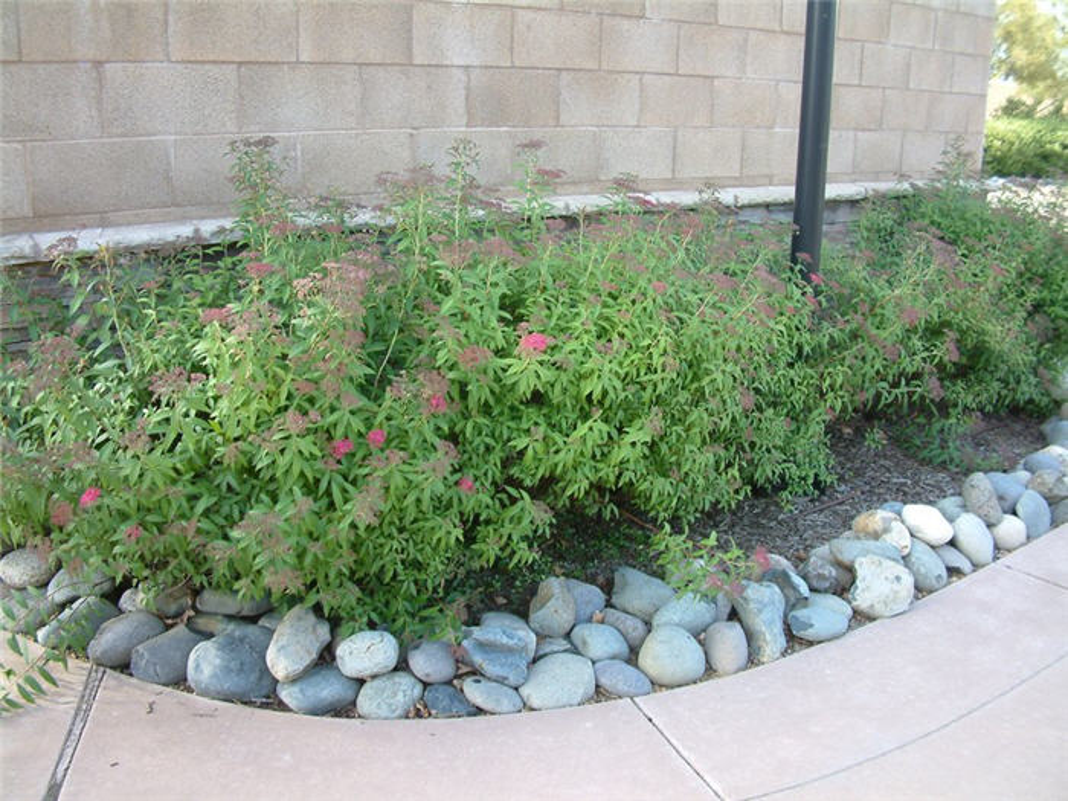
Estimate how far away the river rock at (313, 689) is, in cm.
319.5
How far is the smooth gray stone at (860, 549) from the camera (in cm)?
409.8
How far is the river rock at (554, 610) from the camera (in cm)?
360.2
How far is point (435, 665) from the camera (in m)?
3.31
